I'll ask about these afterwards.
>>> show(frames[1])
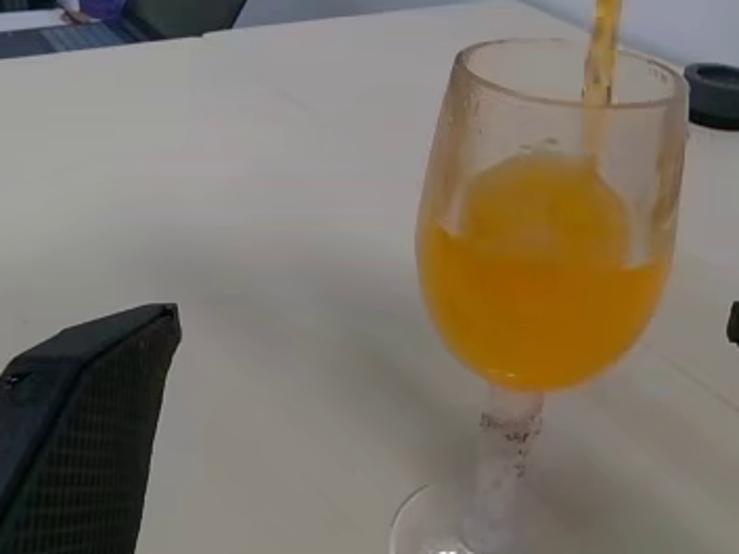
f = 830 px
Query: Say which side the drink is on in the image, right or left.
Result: right
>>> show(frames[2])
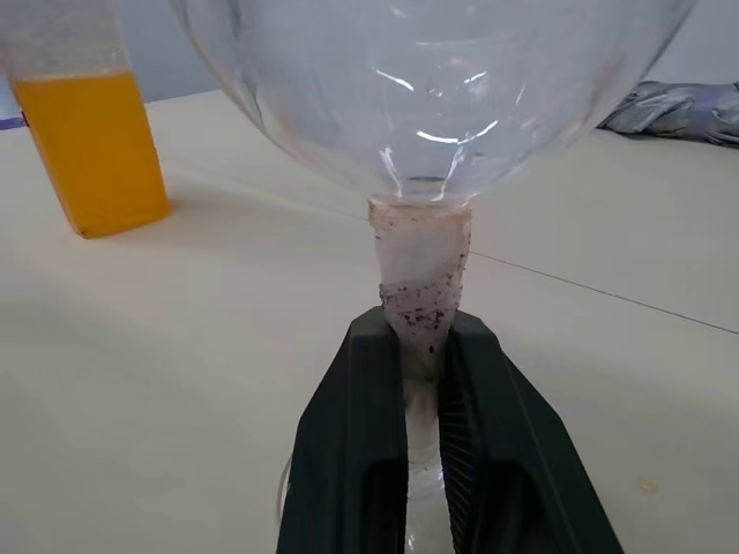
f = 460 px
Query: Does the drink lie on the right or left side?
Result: left
